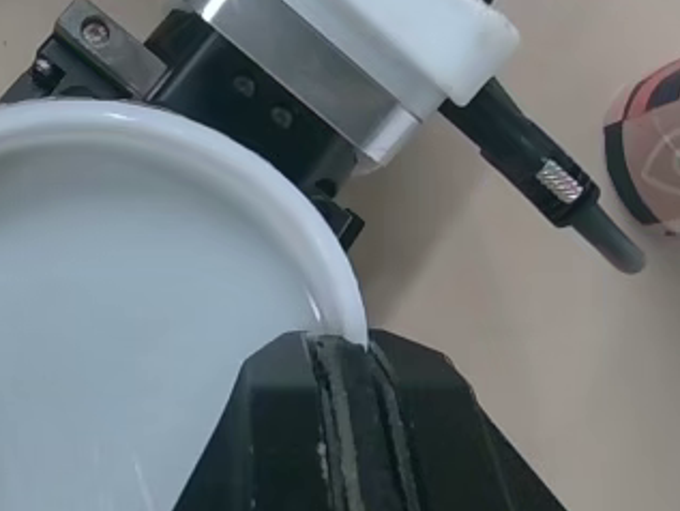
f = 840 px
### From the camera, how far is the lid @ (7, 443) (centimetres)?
9.7 cm.

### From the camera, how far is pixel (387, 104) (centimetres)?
14.8 cm.

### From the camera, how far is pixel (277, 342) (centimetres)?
8.3 cm.

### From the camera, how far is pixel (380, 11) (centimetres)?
13.8 cm.

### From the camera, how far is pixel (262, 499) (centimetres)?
6.2 cm.

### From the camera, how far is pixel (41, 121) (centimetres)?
9.1 cm.

